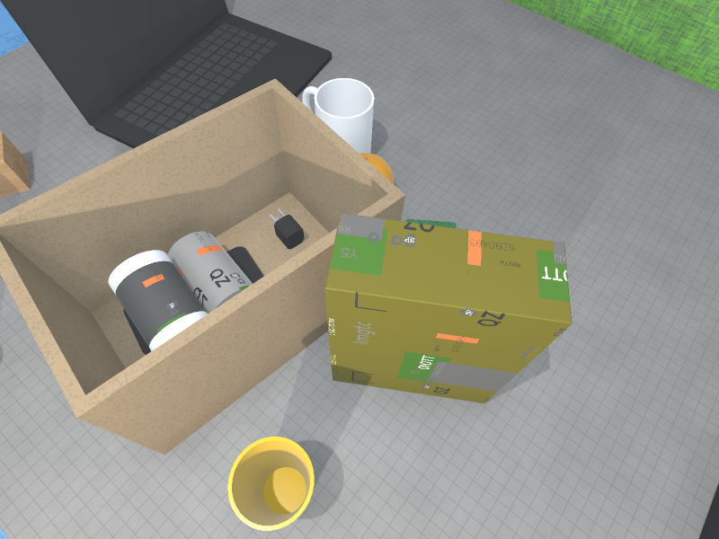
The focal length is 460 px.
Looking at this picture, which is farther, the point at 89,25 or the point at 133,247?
the point at 89,25

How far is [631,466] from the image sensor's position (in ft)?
1.498

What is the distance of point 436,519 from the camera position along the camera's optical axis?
1.407 ft

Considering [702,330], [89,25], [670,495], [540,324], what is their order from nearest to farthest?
[540,324] → [670,495] → [702,330] → [89,25]

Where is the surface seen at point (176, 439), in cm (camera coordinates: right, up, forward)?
(-17.8, -16.6, 44.4)

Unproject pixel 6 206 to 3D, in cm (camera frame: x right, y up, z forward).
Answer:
(-46.1, 8.3, 59.5)

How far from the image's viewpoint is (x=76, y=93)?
62.0 centimetres

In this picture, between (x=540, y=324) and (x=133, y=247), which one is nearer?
(x=540, y=324)

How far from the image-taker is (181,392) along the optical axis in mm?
380

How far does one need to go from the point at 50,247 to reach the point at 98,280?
0.077 m

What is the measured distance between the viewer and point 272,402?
18.86 inches

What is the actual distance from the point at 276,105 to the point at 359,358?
0.281m

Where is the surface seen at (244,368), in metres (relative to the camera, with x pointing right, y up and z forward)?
(-0.109, -0.095, 0.435)

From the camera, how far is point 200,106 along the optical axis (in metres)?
0.679

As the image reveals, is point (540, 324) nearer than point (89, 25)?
Yes

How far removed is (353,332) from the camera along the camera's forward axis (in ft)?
1.197

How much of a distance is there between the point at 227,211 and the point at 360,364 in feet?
0.857

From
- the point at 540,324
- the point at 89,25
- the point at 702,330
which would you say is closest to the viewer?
the point at 540,324

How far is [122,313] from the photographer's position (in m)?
0.521

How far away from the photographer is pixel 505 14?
0.838 meters

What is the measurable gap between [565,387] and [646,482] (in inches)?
4.37

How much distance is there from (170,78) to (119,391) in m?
0.563

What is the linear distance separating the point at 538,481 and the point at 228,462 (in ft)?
1.002
